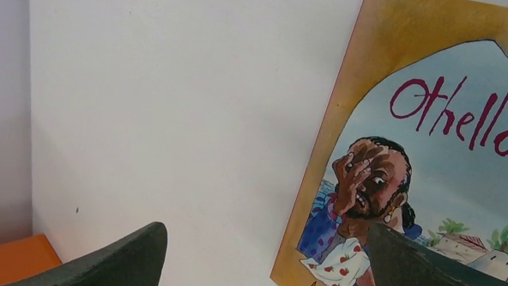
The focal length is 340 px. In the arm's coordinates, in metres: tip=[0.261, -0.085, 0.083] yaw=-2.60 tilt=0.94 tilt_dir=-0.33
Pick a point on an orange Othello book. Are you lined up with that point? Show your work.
Orange Othello book: pixel (432, 149)
Spot straight below the gripper: (343, 199)
Offset right in the image ≈ 0.047 m
Offset up in the image ≈ 0.033 m
Image right, in the arm's axes = (cos(yaw), sin(yaw)) = (cos(-2.60), sin(-2.60)) = (-0.857, -0.516)
Image up, in the arm's axes = (-sin(yaw), cos(yaw)) = (0.516, -0.857)
Move = offset right · image right + offset up · image up = 0.047 · (-0.857, -0.516) + 0.033 · (0.516, -0.857) = (-0.023, -0.053) m
Goal = tip + move = (0.261, -0.085) + (-0.023, -0.053) = (0.238, -0.138) m
Length of the move = √((-0.023)² + (-0.053)²) = 0.058 m
Lined up (within 0.02 m)? 0.058 ≥ 0.02, so no
